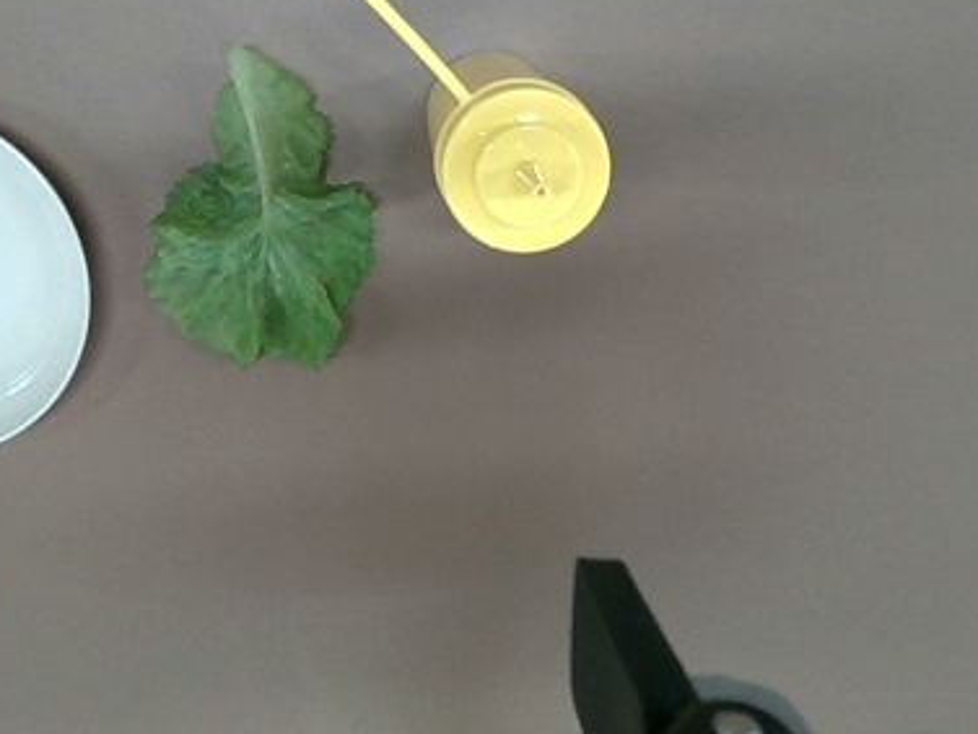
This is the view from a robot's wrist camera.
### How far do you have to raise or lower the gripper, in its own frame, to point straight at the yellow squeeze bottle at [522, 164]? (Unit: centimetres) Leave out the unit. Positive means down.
-5.6

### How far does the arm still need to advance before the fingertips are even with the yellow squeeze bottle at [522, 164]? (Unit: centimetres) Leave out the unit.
19.9

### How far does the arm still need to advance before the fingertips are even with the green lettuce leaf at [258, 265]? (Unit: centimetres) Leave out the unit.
36.7

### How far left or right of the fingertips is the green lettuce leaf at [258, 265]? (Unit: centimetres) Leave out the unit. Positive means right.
-3.6

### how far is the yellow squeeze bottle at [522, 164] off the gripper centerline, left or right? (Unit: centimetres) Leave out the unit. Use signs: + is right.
+7.2

